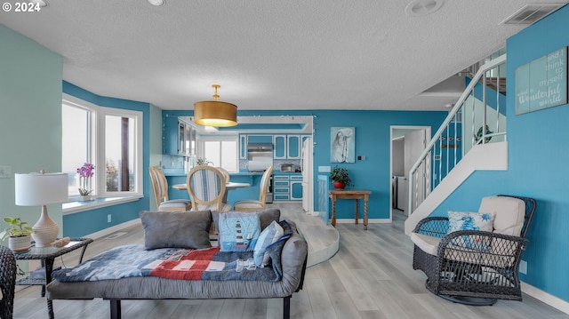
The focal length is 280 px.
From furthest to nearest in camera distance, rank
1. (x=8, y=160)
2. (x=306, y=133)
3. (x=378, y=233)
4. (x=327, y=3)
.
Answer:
(x=306, y=133), (x=378, y=233), (x=8, y=160), (x=327, y=3)

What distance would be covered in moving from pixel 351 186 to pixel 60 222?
4.79 meters

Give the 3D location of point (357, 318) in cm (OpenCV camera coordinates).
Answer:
(55, 120, 208)

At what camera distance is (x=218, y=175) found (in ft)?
11.0

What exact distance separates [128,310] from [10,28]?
105 inches

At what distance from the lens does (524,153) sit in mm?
2512

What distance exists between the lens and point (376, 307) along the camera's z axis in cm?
224

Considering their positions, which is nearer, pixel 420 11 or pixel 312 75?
pixel 420 11

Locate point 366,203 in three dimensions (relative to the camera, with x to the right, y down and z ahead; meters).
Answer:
(1.55, 0.82, 5.22)

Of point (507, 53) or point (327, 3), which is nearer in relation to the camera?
point (327, 3)

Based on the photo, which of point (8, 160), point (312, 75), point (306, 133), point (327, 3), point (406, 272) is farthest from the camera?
point (306, 133)

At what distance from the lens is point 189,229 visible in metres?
2.51

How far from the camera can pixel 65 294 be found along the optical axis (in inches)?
73.7

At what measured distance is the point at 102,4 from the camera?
2.06 metres

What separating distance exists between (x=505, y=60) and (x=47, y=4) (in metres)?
4.13

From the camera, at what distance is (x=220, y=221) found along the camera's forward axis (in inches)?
99.4

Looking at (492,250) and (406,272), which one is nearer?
(492,250)

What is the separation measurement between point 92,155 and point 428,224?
5.16 meters

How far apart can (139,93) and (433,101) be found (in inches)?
205

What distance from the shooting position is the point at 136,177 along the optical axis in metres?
5.24

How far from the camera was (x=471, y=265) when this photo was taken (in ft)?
7.52

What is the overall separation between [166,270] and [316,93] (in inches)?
136

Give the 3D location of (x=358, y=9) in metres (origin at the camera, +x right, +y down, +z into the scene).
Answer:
(0.57, -1.15, 2.11)
